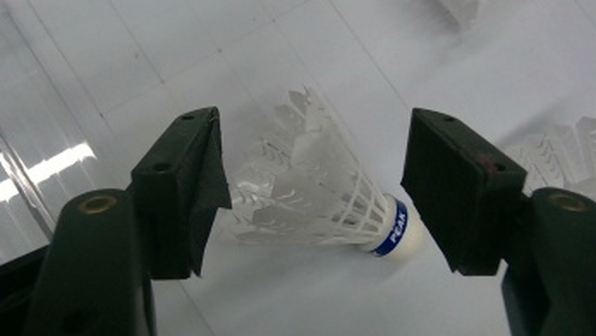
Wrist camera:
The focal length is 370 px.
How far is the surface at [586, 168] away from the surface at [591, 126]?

about 0.8 in

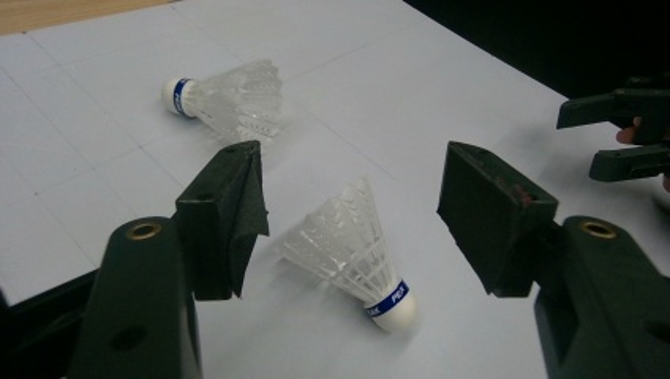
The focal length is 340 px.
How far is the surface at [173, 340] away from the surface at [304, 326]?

about 5.4 in

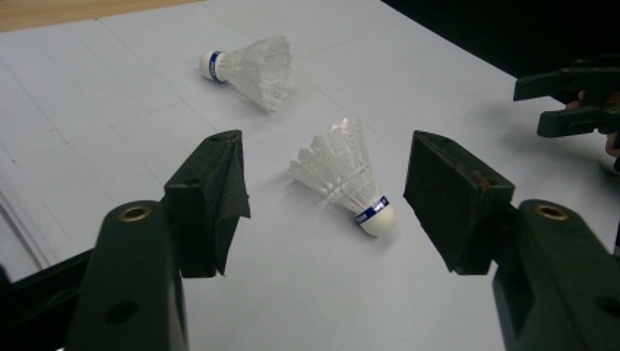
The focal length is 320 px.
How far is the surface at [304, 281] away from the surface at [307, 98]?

about 7.3 in

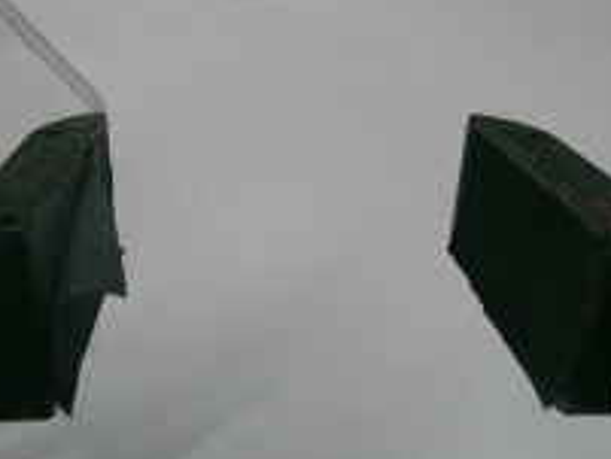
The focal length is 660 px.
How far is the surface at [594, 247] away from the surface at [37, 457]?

about 5.2 in

